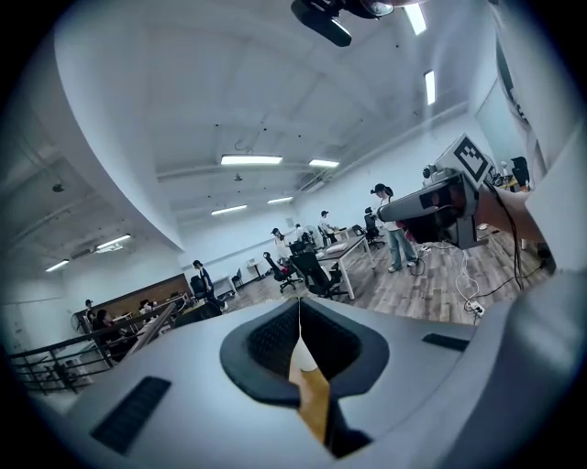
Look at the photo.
Q1. Report the depth value at the surface at (371,212). Measure in m. Number only.
A1. 3.97

Q2. I want to know how far the surface at (192,130) is from the surface at (239,144). Measure in m. Number only.
A2. 1.09

Q3. Between the surface at (404,287) and the surface at (239,144), which is nearer the lens?
A3. surface at (404,287)

Q4. What is the depth value of the surface at (192,130)? Measure in m. Number only.
A4. 1.74

Q5. Estimate how far from the lens the surface at (385,256) is. Measure in m. Number only.
A5. 2.94

Q6. So which is further, the surface at (297,169) or the surface at (195,149)?
A6. surface at (297,169)

Q7. In three-dimensional space, how far apart are the surface at (195,149) and the surface at (404,287)? Measure in m. Number only.
A7. 4.35

